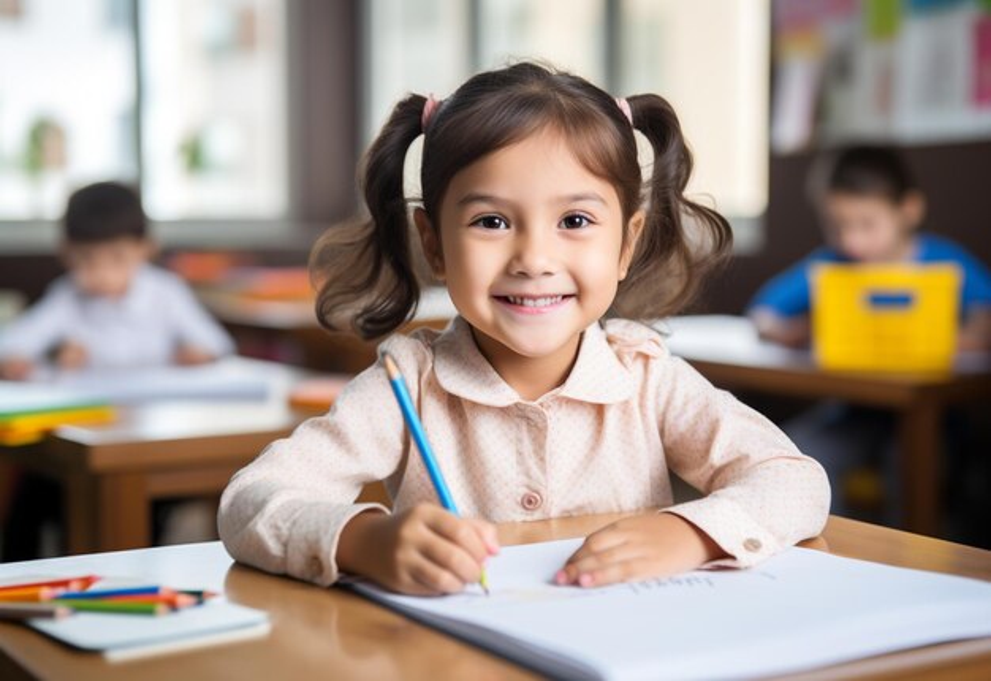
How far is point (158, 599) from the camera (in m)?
0.839
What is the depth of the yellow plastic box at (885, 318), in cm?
273.6
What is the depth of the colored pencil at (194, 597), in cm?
86.6
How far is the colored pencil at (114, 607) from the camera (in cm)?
83.3
